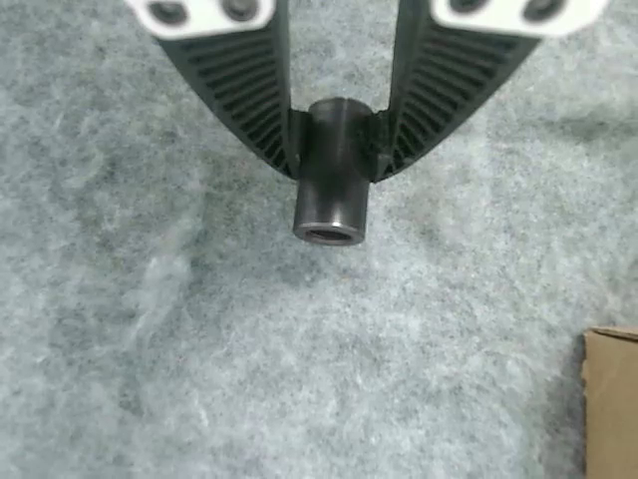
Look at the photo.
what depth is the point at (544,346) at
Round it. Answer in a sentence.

From where the picture was taken, the point at (544,346) is about 14 cm away.

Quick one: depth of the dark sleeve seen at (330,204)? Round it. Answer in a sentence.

The camera sees the dark sleeve seen at (330,204) at a depth of 11 cm.

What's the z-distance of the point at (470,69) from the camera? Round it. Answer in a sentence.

Looking through the camera, the point at (470,69) is about 9 cm away.

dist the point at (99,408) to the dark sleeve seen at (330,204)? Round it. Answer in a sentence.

The dark sleeve seen at (330,204) lies at a distance from the point at (99,408) of about 9 cm.

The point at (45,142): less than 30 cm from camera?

Yes.

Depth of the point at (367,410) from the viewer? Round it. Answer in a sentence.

Along the camera's viewing axis, the point at (367,410) is 14 cm out.

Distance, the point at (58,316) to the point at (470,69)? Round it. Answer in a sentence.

The distance from the point at (58,316) to the point at (470,69) is 13 cm.

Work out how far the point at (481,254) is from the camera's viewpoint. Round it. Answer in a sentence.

The distance from the camera to the point at (481,254) is 14 cm.

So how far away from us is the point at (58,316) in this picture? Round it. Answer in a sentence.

Measured from the camera, the point at (58,316) is 13 cm away.

